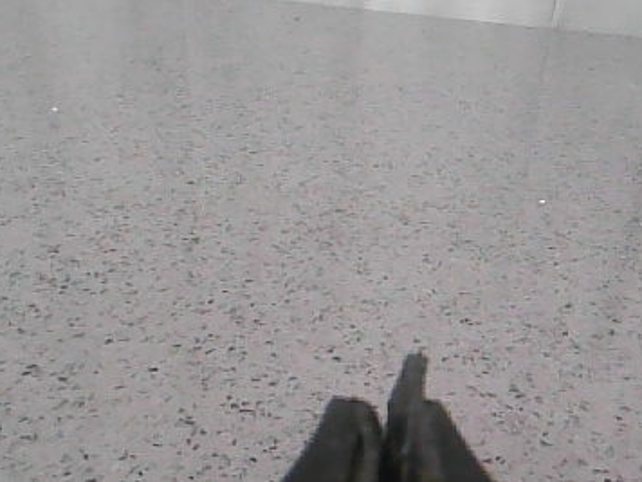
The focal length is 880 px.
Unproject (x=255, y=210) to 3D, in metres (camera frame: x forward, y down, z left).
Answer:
(0.374, -0.013, 0.027)

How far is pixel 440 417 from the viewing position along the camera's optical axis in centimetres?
11.3

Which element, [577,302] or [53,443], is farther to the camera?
[577,302]

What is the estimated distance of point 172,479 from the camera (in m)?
0.221

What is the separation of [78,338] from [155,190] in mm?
120

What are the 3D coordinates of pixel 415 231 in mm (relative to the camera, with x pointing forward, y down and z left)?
(361, -4, -39)

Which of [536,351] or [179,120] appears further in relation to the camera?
[179,120]

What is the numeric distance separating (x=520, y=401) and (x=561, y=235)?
126mm

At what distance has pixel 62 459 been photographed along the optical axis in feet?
0.747

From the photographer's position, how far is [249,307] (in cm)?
30.0

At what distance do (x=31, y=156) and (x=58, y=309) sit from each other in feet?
0.472

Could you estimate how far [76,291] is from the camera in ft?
1.001

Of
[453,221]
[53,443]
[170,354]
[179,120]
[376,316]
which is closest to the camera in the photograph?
[53,443]

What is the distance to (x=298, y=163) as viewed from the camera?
0.425 m

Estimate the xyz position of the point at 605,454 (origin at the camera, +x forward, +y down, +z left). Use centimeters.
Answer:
(23.6, 5.8, -7.8)

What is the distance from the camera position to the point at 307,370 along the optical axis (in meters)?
0.267

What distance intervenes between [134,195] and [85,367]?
0.420 feet

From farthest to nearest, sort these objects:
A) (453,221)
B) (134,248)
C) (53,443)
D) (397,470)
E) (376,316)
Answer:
(453,221) > (134,248) > (376,316) > (53,443) > (397,470)

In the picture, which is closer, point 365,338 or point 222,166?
point 365,338

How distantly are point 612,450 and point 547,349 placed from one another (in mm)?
52

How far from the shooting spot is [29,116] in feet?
1.524

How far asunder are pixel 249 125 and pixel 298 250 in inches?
5.88

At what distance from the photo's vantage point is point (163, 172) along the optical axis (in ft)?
1.333
